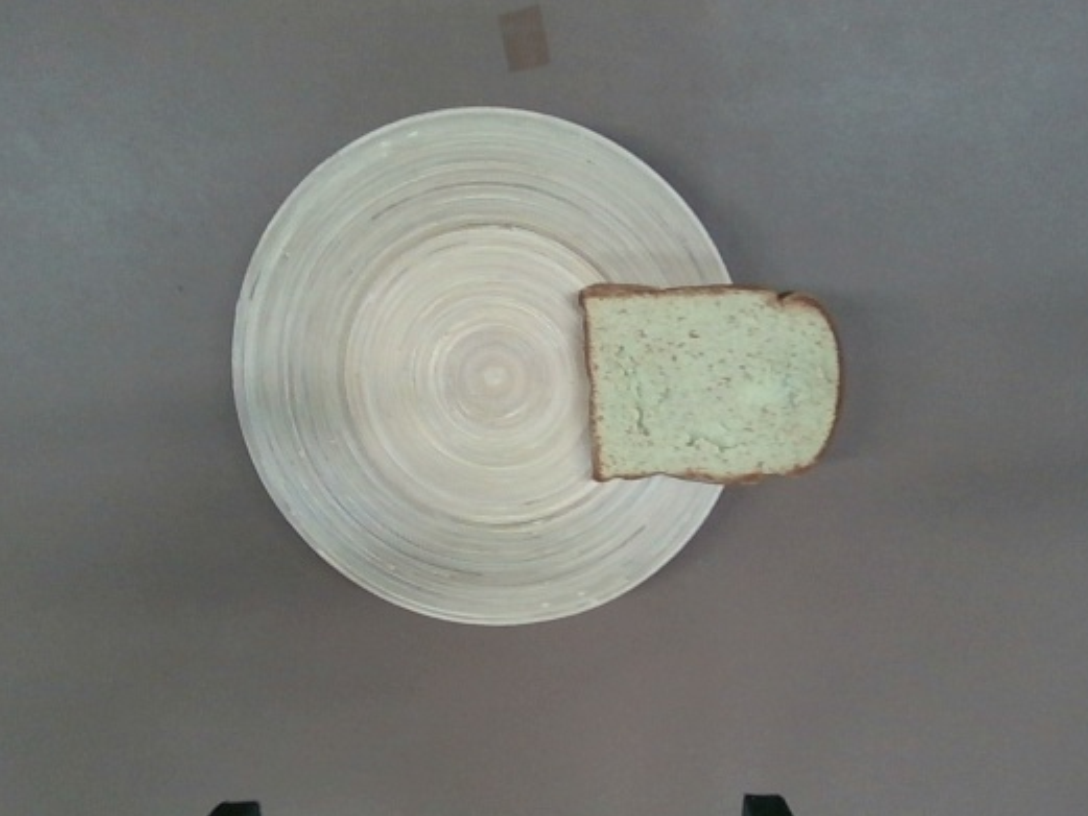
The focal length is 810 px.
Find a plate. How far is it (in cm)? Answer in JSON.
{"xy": [410, 343], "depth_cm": 49.5}
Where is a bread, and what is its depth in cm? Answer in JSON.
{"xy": [711, 378], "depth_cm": 46.1}
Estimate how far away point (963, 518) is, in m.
0.529
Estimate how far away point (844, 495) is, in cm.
52.8
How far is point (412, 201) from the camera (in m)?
0.459
